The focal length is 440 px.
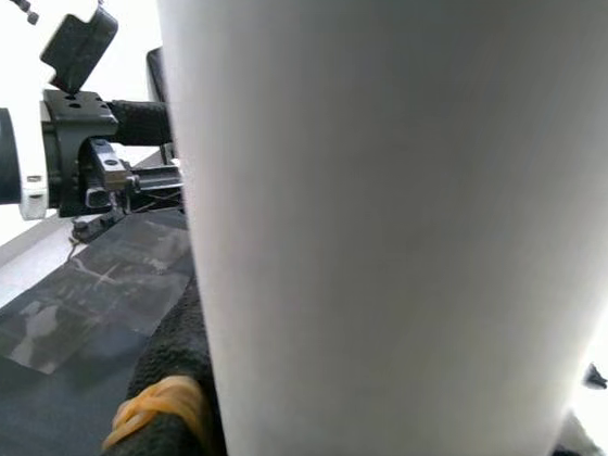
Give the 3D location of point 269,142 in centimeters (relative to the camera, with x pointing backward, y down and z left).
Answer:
(-4.3, -0.9, 0.3)

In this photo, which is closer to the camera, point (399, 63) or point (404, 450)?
point (399, 63)

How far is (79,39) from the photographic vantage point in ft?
0.577

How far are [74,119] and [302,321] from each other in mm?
175

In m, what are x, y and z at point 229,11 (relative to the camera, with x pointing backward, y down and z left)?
(-0.041, -0.021, 0.007)

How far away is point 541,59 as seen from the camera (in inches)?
1.47

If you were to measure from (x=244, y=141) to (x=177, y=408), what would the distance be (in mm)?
42

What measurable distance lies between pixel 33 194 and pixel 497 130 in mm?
195

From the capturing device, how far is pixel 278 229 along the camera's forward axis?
0.047 m

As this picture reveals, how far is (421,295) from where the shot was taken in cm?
4.7

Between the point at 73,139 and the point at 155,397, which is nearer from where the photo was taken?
the point at 155,397

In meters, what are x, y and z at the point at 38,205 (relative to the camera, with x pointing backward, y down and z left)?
(-0.188, -0.010, 0.115)

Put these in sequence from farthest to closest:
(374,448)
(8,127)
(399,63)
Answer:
(8,127)
(374,448)
(399,63)

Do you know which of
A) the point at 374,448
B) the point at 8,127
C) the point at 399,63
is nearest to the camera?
the point at 399,63

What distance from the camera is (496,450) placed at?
0.062 metres

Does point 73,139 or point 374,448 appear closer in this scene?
point 374,448

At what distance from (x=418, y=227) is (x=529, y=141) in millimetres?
13

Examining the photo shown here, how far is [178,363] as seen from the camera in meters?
0.066

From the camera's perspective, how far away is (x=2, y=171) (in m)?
0.177

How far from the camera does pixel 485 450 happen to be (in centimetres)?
6.1

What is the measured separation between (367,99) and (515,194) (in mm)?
17

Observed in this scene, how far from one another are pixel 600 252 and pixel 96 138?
0.193 m

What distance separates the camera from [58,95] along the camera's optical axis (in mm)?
186
